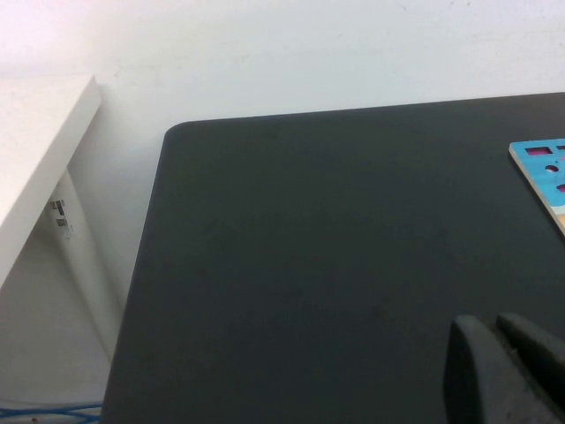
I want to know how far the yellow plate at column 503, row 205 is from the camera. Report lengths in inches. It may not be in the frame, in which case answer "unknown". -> unknown
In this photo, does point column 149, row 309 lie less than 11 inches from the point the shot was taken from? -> no
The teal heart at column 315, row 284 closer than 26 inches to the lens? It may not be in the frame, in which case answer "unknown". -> unknown
